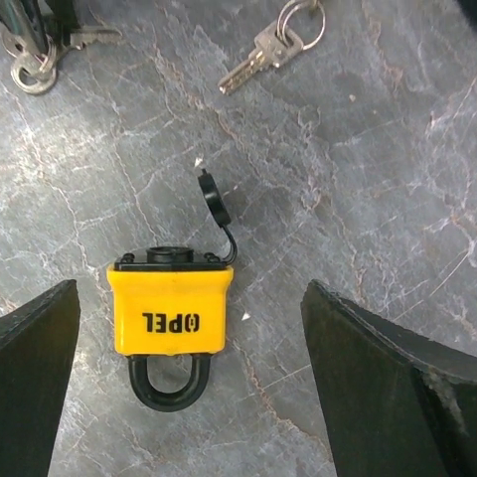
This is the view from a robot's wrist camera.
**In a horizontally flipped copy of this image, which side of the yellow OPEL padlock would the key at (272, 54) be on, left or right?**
Left

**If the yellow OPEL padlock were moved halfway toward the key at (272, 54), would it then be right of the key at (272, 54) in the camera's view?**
No

